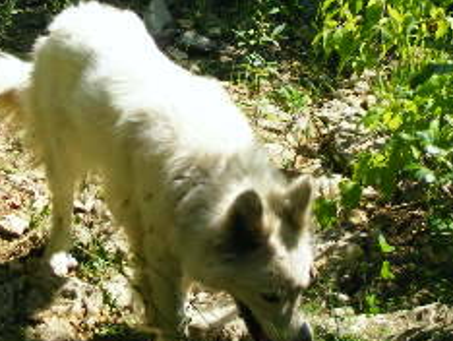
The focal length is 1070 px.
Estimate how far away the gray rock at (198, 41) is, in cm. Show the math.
Edge pixels: (178, 37), (217, 46)
Actual span ≈ 26.0 cm
Apparent span = sqrt((217 - 178)^2 + (46 - 37)^2) = 40 px
Depth = focal length * actual span / apparent span = 1070 * 26.0 / 40 = 695.5 cm
